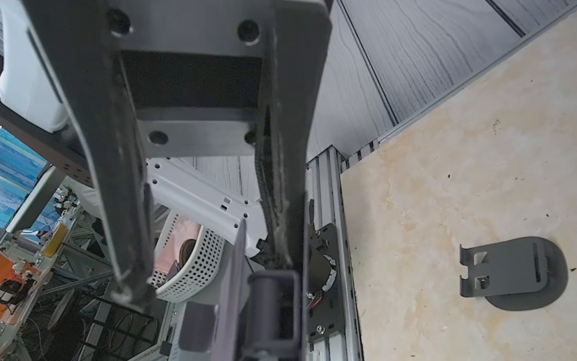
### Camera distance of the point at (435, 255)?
43.6 centimetres

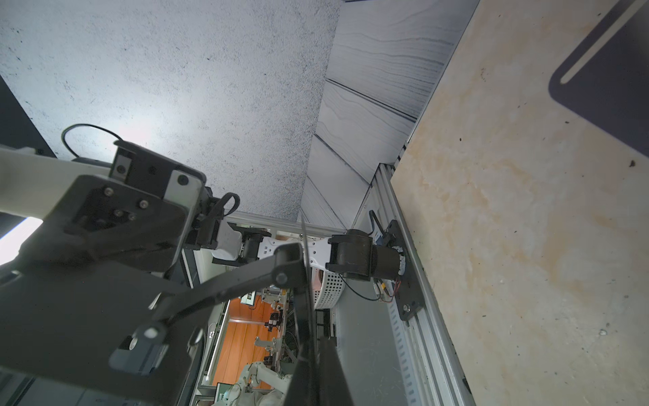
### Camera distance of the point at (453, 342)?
31.6 centimetres

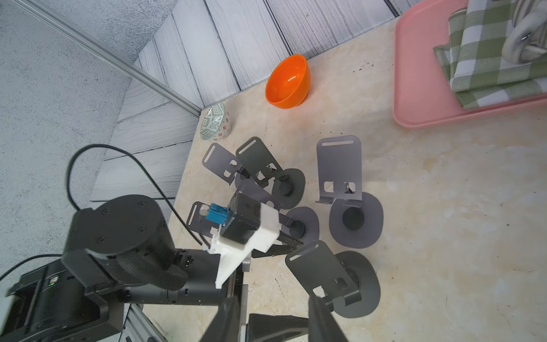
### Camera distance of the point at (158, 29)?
57.3 centimetres

